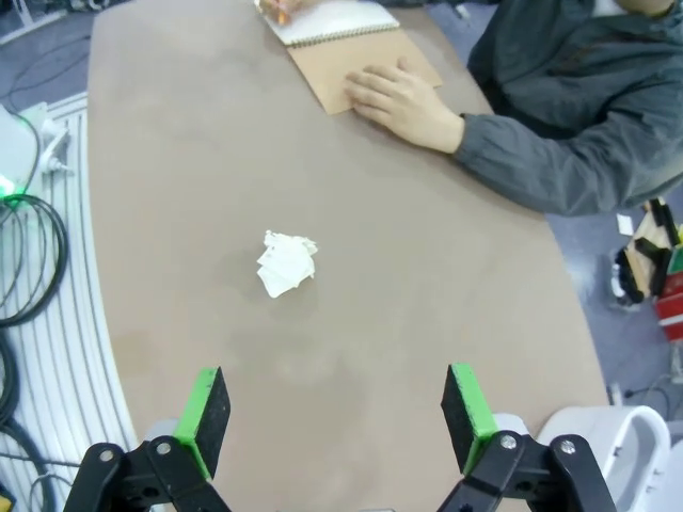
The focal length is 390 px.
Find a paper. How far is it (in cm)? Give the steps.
Location: (285, 261)
Endpoints: (257, 261), (314, 272)
Size in the image = sqrt((314 - 257)^2 + (272 - 261)^2) = 58 px
Actual size ≈ 5.9 cm
Distance = focal length * actual size / size in the image = 390 * 5.9 / 58 = 39.7 cm
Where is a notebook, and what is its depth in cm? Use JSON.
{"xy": [331, 20], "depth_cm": 54.0}
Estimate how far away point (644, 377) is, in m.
1.553
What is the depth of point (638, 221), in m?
1.802
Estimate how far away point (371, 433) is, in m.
0.391
